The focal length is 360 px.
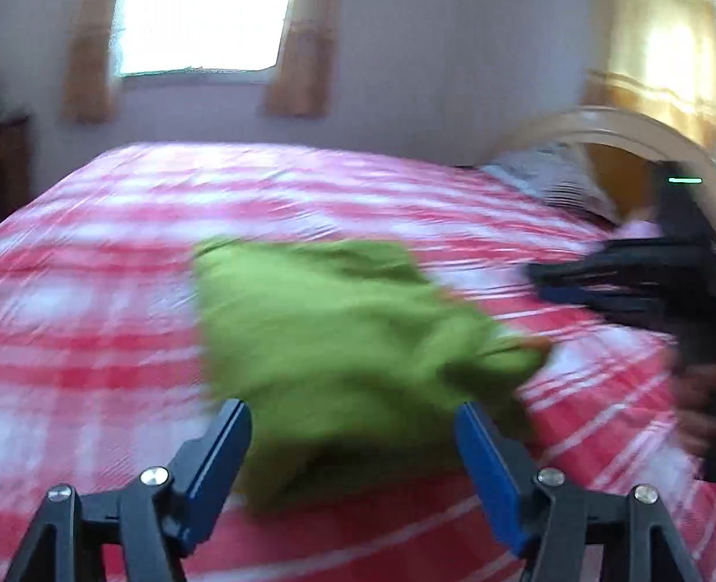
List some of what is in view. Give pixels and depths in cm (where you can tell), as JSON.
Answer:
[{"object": "curved wooden headboard", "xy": [652, 144]}, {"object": "small green knitted sweater", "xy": [338, 336]}, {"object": "red plaid bed", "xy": [71, 336], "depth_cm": 20.9}]

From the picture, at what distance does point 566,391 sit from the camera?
0.883 feet

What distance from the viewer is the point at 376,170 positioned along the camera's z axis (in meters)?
1.046

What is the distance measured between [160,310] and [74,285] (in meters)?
0.113

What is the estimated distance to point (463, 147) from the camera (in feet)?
7.484

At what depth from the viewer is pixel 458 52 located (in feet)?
6.241

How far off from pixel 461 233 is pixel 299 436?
1.766 feet

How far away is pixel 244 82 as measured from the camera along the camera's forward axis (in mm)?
1709

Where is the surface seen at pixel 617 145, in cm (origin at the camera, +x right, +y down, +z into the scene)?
(110.4, -64.0, 112.9)

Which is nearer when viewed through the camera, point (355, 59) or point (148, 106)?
point (148, 106)

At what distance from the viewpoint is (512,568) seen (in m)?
0.128

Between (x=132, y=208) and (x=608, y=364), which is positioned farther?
(x=132, y=208)

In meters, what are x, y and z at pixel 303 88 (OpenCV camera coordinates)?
(-0.291, -1.130, 1.739)

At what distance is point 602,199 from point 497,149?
2.613 feet

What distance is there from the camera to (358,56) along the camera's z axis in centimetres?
179.2

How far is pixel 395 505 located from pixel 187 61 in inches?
88.66

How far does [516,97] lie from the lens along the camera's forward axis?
171.0 centimetres

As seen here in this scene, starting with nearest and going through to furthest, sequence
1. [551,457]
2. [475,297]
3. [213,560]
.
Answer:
[213,560], [551,457], [475,297]
